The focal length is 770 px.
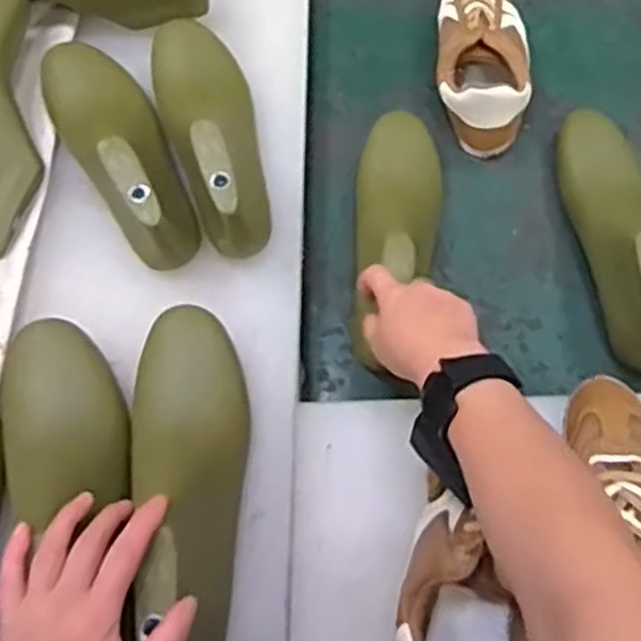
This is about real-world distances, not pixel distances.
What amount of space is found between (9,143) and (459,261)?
41.7 cm

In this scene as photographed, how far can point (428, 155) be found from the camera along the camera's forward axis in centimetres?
71.6

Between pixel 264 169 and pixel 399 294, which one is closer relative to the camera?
pixel 399 294

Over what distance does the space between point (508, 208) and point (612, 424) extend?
245mm

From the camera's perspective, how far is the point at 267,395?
2.133ft

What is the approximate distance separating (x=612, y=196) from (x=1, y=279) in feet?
1.755

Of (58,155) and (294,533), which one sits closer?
(294,533)

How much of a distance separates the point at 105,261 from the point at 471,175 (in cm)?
35.2

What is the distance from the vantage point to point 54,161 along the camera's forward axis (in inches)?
28.69

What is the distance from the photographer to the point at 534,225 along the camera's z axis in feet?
2.408

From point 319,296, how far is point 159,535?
0.883 ft

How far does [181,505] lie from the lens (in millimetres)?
583

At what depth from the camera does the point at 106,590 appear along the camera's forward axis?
0.504m

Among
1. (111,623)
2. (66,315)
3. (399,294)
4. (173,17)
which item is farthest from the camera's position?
(173,17)

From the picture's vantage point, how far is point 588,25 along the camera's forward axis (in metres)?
0.807

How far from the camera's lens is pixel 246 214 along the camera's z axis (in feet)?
2.180

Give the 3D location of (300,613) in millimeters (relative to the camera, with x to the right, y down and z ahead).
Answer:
(-10, 201, 599)

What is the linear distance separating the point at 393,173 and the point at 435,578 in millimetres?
347

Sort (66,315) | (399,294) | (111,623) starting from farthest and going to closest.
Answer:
(66,315), (399,294), (111,623)

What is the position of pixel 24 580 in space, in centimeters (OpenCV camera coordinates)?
(-17.1, 14.7, 51.7)

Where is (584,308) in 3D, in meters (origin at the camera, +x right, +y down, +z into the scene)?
(0.246, -0.011, 0.702)

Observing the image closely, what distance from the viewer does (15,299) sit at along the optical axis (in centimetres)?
68.5

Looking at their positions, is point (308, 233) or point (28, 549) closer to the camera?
point (28, 549)
